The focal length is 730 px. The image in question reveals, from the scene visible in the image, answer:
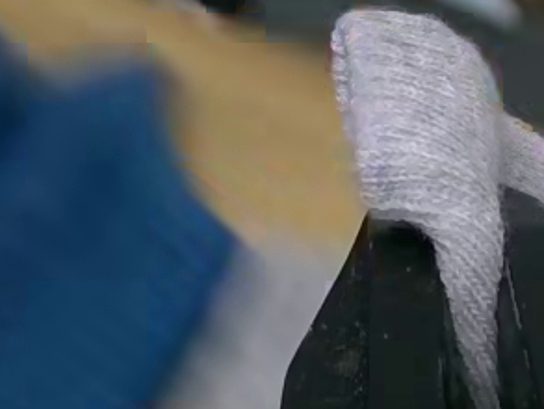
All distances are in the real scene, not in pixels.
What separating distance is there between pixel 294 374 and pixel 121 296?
111mm

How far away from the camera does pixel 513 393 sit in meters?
0.065

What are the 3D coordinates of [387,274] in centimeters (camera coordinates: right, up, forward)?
(1.1, -0.7, 7.1)

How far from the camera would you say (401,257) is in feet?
0.238

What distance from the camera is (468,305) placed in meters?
0.071

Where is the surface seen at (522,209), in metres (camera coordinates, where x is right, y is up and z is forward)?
(0.028, -0.001, 0.080)

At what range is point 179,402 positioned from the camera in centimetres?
16.2

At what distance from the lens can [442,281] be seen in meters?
0.071

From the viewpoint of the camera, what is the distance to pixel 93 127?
196mm

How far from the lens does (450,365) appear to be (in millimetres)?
64

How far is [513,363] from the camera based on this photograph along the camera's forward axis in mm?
66

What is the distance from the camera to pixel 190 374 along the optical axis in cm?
16.4

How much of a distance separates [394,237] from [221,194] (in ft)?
0.367

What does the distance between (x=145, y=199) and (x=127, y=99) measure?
33 millimetres

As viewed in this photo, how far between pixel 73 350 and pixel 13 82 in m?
0.080

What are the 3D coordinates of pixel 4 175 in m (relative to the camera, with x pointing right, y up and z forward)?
(-0.064, 0.008, 0.189)

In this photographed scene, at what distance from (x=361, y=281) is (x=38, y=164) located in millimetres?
132
